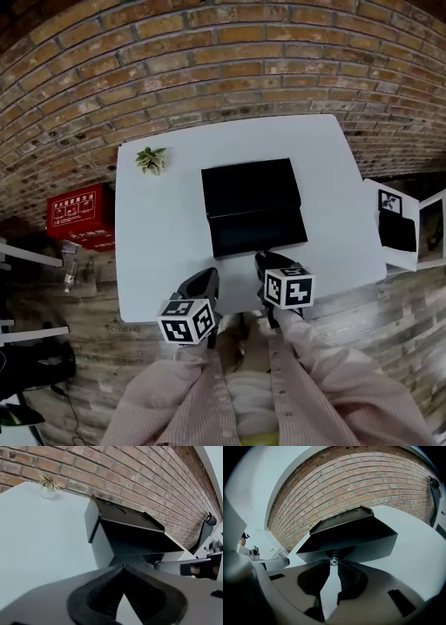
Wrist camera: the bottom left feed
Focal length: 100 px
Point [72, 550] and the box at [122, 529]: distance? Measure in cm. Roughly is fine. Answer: 13
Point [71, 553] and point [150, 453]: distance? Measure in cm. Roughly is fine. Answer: 64
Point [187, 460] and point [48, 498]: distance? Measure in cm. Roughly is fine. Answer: 98
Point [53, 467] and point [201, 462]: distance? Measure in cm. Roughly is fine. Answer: 119
